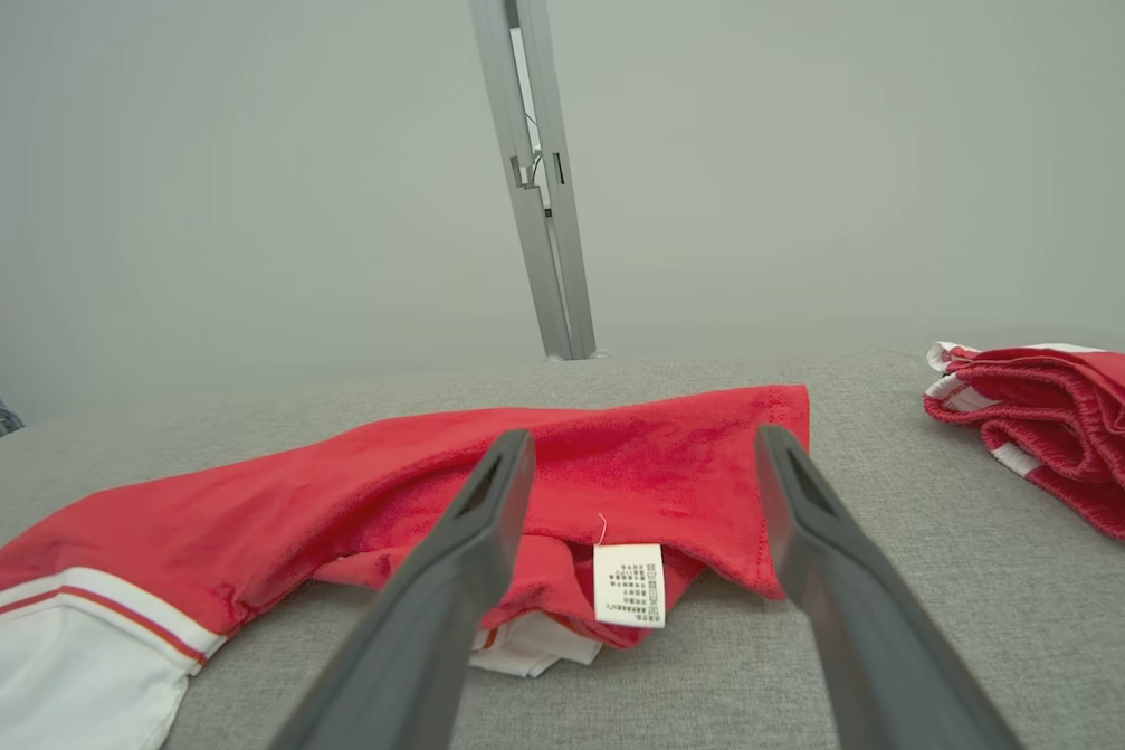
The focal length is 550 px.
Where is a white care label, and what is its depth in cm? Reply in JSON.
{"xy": [630, 585], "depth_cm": 20.0}
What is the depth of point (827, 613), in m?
0.074
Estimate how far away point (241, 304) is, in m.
0.791
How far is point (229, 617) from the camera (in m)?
0.234
